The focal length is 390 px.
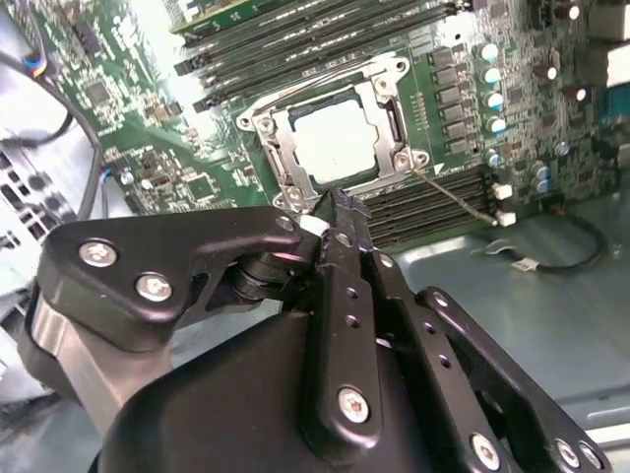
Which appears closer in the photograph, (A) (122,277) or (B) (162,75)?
(A) (122,277)

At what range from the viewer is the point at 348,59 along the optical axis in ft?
0.693

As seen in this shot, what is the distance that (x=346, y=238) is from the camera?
0.409 ft

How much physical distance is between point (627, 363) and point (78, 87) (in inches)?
12.08

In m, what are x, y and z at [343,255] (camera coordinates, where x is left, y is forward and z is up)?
(-0.009, 0.113, -0.006)

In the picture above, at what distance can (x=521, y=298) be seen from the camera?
0.695 feet

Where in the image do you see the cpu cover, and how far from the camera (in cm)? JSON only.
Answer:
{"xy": [283, 148], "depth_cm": 23.2}

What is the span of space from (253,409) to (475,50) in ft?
0.710

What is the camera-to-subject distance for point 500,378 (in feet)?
0.314

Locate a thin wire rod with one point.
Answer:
[463,203]

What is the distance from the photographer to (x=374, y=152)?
0.232 m

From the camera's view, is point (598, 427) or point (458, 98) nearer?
point (598, 427)

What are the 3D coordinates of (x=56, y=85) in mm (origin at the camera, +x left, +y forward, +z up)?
(147, 222, 86)

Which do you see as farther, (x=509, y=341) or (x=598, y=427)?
(x=509, y=341)

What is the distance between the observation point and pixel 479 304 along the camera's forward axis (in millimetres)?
218

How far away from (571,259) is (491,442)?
0.622ft

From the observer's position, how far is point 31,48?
0.214m

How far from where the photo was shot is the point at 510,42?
20.6cm

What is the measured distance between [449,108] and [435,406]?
0.188m
